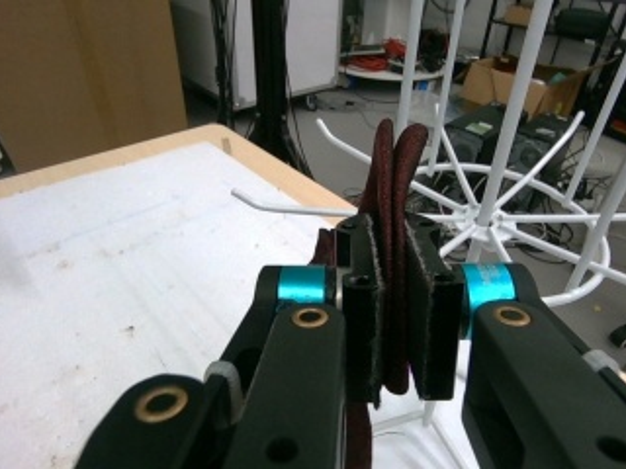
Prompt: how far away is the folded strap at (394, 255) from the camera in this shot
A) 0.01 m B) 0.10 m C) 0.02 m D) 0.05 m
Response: B) 0.10 m

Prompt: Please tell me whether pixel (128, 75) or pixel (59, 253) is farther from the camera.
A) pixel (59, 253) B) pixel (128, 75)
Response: B) pixel (128, 75)

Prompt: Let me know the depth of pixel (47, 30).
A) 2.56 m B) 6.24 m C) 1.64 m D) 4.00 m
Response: C) 1.64 m

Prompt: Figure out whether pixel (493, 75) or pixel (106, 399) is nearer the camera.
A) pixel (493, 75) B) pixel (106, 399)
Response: B) pixel (106, 399)

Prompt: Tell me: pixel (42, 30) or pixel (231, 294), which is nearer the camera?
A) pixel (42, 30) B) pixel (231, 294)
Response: B) pixel (231, 294)

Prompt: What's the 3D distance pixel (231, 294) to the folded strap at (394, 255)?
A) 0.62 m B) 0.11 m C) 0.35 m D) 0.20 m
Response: C) 0.35 m

